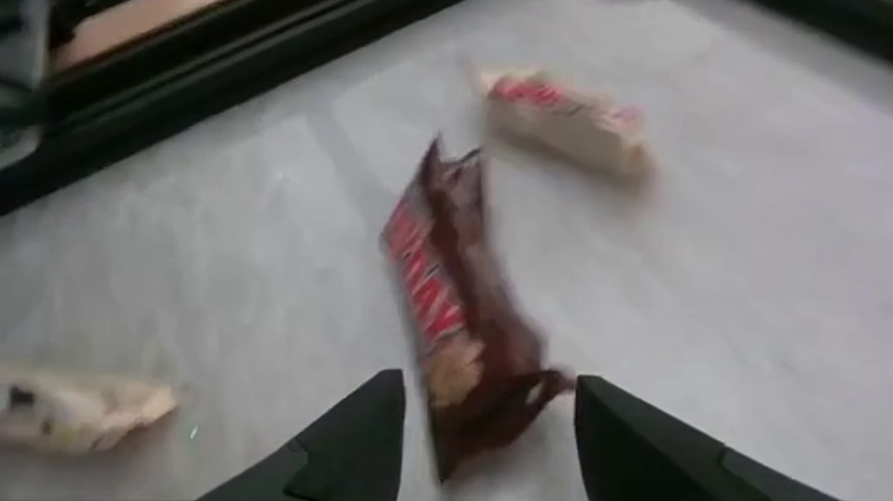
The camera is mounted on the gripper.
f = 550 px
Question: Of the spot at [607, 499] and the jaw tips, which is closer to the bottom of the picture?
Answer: The spot at [607, 499] is nearer the bottom of the picture than the jaw tips.

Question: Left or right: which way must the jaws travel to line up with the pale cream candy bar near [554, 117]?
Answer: Pretty sure it's right.

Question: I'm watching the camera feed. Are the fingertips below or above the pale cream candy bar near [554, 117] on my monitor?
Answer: In the camera image, the fingertips are below the pale cream candy bar near [554, 117].

